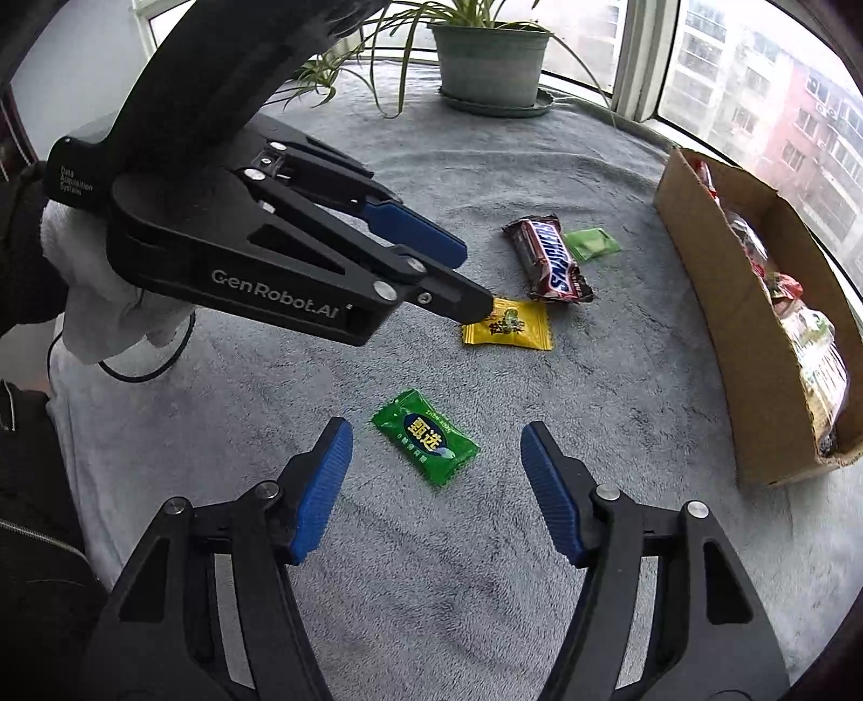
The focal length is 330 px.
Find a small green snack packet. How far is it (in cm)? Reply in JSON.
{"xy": [409, 419], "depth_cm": 14.4}
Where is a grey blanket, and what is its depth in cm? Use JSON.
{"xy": [430, 592], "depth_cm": 10.8}
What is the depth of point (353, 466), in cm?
13.8
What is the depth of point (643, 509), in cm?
6.6
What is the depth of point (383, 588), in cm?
10.9
